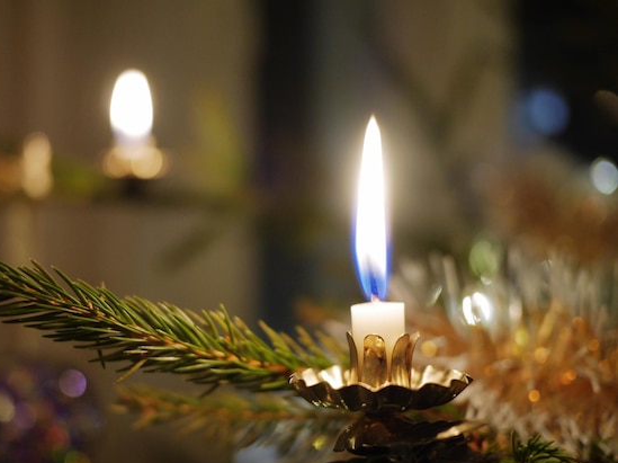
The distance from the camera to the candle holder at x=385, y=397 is 225 millimeters.
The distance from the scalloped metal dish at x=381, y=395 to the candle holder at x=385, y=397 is 1 millimeter.
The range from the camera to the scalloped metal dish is 225 millimeters.
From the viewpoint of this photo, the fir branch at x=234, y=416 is 298 millimeters away.
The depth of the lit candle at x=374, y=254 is 259 millimeters.
